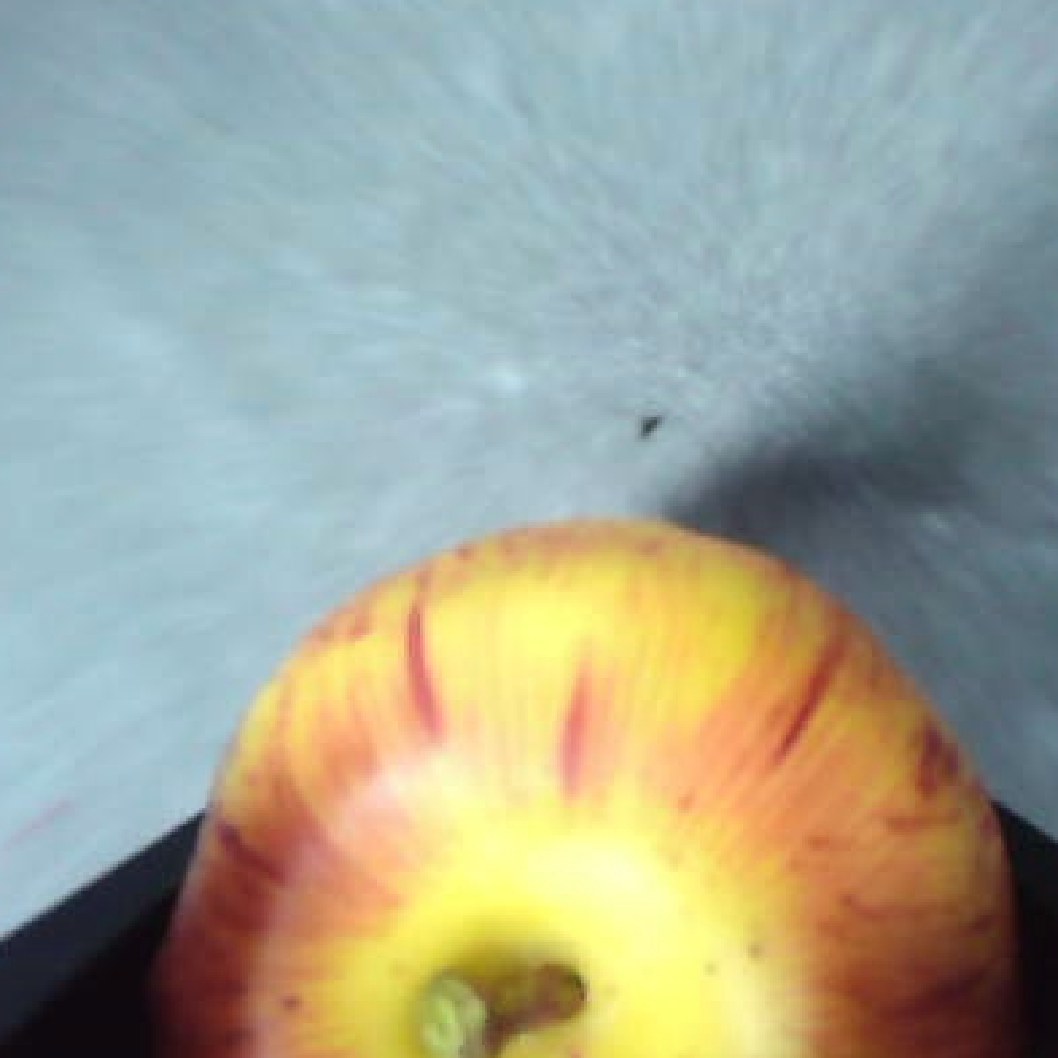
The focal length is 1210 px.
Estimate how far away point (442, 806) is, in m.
0.079
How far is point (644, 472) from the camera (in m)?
0.169
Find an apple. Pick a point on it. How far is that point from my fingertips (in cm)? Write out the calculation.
Where the fingertips would meet: at (601, 837), depth ≈ 12.3 cm
Apple: at (598, 884), depth ≈ 7.8 cm
Forward = object depth - fingertip depth = 7.8 - 12.3 = -4.5 cm
Right of the fingertips ≈ -0.1 cm
Down from the fingertips ≈ -0.8 cm
Total distance = sqrt(forward^2 + right^2 + down^2) = sqrt((-4.5)^2 + (-0.1)^2 + (-0.8)^2) = 4.6 cm
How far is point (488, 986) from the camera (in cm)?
7.9
